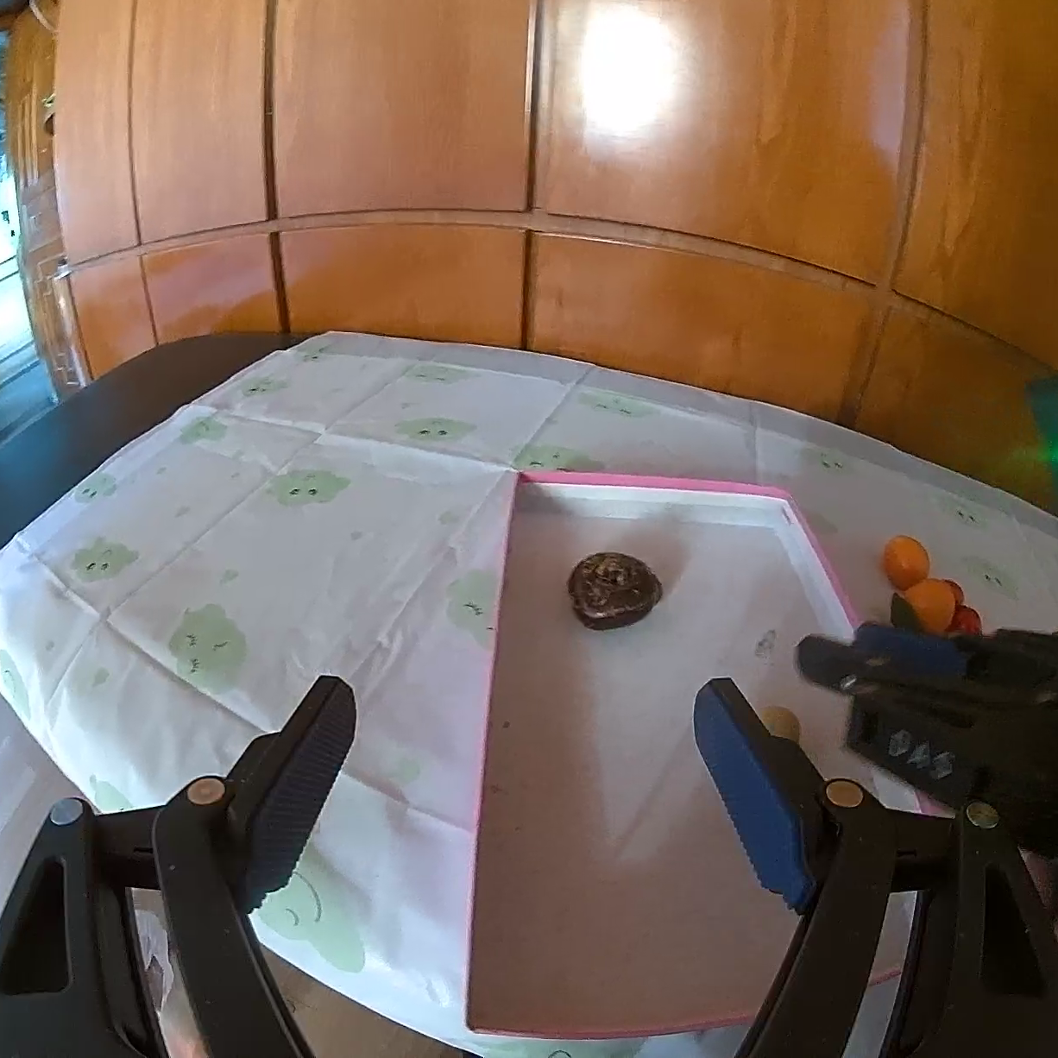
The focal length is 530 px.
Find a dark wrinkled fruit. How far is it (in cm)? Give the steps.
Location: (615, 588)
Edge pixels: (570, 600), (658, 578)
Apparent size = sqrt((658 - 570)**2 + (600 - 578)**2) = 91 px
Physical size ~ 4.8 cm
Depth = focal length * physical size / apparent size = 530 * 4.8 / 91 = 28.0 cm
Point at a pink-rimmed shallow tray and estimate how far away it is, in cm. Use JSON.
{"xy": [777, 500], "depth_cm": 33.2}
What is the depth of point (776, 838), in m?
0.07
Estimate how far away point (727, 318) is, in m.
0.50
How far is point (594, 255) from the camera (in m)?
0.51
